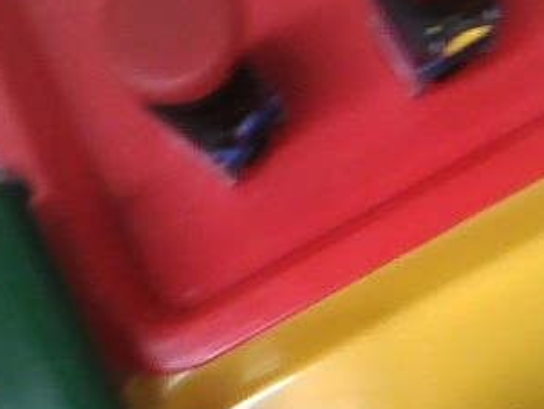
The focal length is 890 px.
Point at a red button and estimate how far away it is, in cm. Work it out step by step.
Location: (172, 15)
Endpoints: (108, 41), (241, 18)
Size in the image = √((241 − 108)² + (41 − 18)²) = 135 px
Physical size ≈ 3.6 cm
Depth = focal length × physical size / size in the image = 890 × 3.6 / 135 = 23.7 cm
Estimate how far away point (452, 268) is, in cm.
28.9
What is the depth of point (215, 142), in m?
0.277
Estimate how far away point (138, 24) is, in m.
0.236
